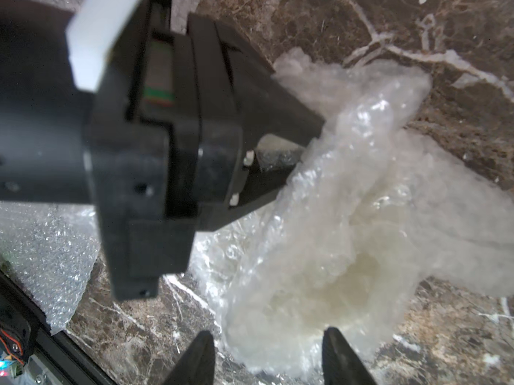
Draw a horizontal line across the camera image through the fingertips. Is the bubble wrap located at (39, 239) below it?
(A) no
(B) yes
A
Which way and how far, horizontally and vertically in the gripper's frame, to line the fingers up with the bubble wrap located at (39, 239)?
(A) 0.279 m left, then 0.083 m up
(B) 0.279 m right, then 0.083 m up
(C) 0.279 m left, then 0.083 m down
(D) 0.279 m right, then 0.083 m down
C
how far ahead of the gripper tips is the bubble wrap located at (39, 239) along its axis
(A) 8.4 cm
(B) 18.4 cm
B
